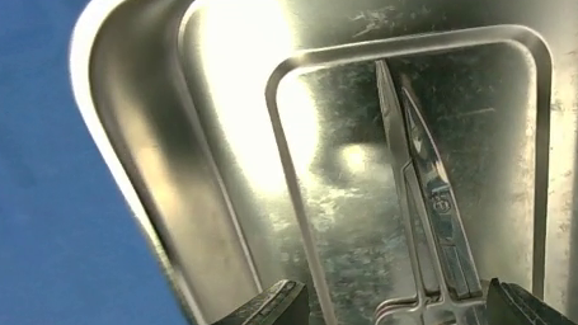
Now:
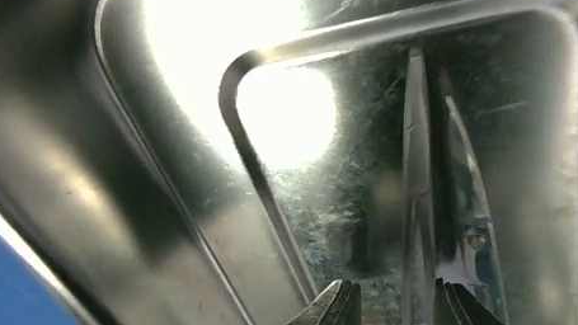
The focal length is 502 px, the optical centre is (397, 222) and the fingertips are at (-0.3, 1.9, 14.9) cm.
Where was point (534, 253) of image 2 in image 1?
[496, 231]
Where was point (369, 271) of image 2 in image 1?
[364, 241]
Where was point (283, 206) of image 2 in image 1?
[302, 181]
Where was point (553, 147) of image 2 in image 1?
[513, 145]
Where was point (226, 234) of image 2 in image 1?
[251, 203]
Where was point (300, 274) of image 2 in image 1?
[307, 241]
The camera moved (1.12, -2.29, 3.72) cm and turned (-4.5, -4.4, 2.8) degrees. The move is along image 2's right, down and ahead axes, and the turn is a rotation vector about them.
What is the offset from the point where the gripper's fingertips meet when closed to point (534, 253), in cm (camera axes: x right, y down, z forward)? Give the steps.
Match in image 1: (496, 231)
Lens distortion: small
With the camera's turn undone = (496, 231) rotated by (4.5, 4.4, -2.8) degrees = (536, 185)
Parallax in y = 185 − 253 = -68 px
Pixels from centre = 185 − 222 = -37 px
Depth = (focal length × move down − pixels from centre × move ahead) / parallax = (502 × (-2.29) − (-37) × 3.72) / (-68) = (-1149.58 − (-137.64)) / (-68) = -1011.94 / (-68) = 14.9 cm
Right of the camera = (x − centre x) × depth / focal length = (534 − 397) × 14.9 / 502 = 4.1 cm
Down from the camera = (y − centre y) × depth / focal length = (253 − 222) × 14.9 / 502 = 0.9 cm
Offset = (right, down, depth) − fingertips = (4.1, 0.9, 14.9) − (-0.3, 1.9, 14.9) = (4.4, -1.0, 0.0) cm
Would the fingertips close on that exact spot? maybe
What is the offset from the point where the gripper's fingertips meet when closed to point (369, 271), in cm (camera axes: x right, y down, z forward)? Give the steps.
Match in image 1: (364, 241)
Lens distortion: small
With the camera's turn undone = (364, 241) rotated by (4.5, 4.4, -2.8) degrees = (403, 202)
Parallax in y = 202 − 271 = -69 px
Pixels from centre = 202 − 222 = -20 px
Depth = (focal length × move down − pixels from centre × move ahead) / parallax = (502 × (-2.29) − (-20) × 3.72) / (-69) = (-1149.58 − (-74.4)) / (-69) = -1075.18 / (-69) = 15.6 cm
Right of the camera = (x − centre x) × depth / focal length = (369 − 397) × 15.6 / 502 = -0.9 cm
Down from the camera = (y − centre y) × depth / focal length = (271 − 222) × 15.6 / 502 = 1.5 cm
Offset = (right, down, depth) − fingertips = (-0.9, 1.5, 15.6) − (-0.3, 1.9, 14.9) = (-0.6, -0.4, 0.7) cm
Would the fingertips close on that exact spot? maybe
